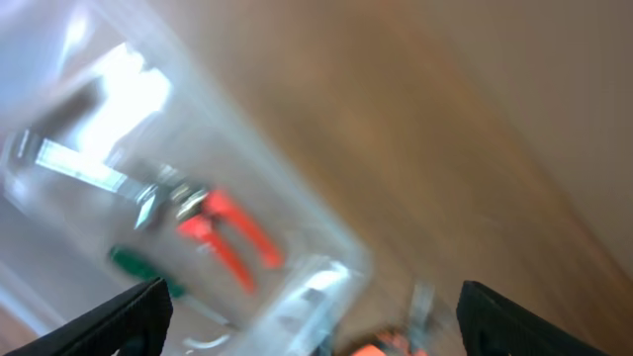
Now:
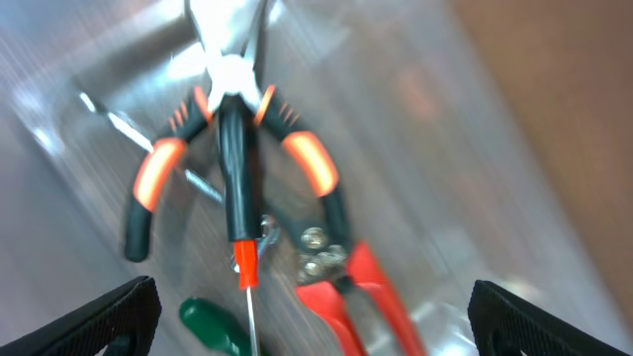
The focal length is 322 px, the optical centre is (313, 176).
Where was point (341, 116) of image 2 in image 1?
[193, 124]
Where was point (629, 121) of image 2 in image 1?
[377, 97]
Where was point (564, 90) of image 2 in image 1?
[332, 86]
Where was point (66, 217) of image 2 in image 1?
[22, 215]
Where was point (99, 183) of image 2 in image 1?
[41, 191]
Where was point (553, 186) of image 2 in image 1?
[339, 143]
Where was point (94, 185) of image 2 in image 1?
[38, 193]
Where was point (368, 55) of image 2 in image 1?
[204, 87]
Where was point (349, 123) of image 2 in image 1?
[199, 128]
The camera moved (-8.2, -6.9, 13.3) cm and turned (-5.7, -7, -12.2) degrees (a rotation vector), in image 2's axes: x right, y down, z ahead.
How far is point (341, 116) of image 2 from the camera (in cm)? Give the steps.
Match in image 1: (193, 124)
Lens distortion: small
Without the rotation = (193, 124) rotated by (5.7, 7, 12.2) degrees = (250, 73)
Shift in x = 250 - 341 = -91 px
Pixels from centre = 250 - 313 = -63 px
Depth = (focal length * move right - pixels from centre * move ahead) / shift = (322 * (-8.2) - (-63) * 13.3) / (-91) = (-2640.4 - (-837.9)) / (-91) = -1802.5 / (-91) = 19.8 cm
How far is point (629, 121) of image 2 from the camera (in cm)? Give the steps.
Match in image 1: (377, 97)
Lens distortion: small
Without the rotation = (377, 97) rotated by (5.7, 7, 12.2) degrees = (441, 80)
Shift in x = 441 - 629 = -188 px
Pixels from centre = 441 - 313 = 128 px
Depth = (focal length * move right - pixels from centre * move ahead) / shift = (322 * (-8.2) - 128 * 13.3) / (-188) = (-2640.4 - 1702.4) / (-188) = -4342.8 / (-188) = 23.1 cm
